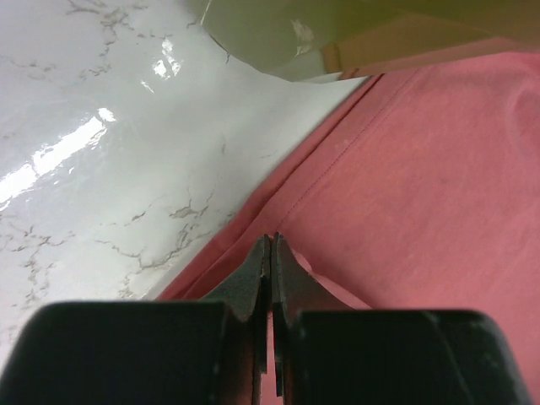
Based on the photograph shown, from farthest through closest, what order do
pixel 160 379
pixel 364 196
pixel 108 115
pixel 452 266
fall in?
1. pixel 452 266
2. pixel 364 196
3. pixel 108 115
4. pixel 160 379

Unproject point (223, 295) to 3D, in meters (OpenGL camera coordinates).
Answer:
(-0.013, -0.023, -0.082)

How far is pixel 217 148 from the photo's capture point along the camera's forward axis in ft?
0.56

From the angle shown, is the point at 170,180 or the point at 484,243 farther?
the point at 484,243

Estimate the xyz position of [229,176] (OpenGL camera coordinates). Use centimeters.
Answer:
(-2.4, 1.4, -17.7)

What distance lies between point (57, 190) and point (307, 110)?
0.431ft

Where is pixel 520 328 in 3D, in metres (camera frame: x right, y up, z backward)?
(0.222, -0.113, -0.296)

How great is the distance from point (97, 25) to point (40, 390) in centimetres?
15.9

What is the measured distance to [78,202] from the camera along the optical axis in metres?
0.15

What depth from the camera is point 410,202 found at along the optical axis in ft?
0.73

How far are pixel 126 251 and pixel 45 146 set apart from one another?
60mm

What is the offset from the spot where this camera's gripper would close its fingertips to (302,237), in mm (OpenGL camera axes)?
(18, -2, -49)

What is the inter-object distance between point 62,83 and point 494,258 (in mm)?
313

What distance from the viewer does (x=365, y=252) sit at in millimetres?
217

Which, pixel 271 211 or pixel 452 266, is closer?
pixel 271 211

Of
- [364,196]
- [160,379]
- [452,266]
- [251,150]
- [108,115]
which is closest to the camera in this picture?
[160,379]

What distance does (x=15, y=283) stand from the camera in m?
0.15

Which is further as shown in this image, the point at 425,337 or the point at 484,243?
the point at 484,243

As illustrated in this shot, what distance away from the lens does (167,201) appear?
0.17 metres

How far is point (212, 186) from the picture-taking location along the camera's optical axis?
17.5cm

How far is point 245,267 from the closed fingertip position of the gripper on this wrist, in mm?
47

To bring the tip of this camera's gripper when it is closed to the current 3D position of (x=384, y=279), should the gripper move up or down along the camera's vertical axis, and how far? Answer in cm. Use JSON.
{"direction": "down", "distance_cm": 3.4}

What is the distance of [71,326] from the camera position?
3.2cm

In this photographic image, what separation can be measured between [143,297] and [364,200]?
0.14m

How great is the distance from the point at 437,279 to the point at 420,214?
2.22 inches

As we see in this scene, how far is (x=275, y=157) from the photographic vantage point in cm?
18.4

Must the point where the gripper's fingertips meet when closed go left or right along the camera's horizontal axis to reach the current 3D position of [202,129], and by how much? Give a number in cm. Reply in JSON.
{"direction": "left", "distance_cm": 3.5}
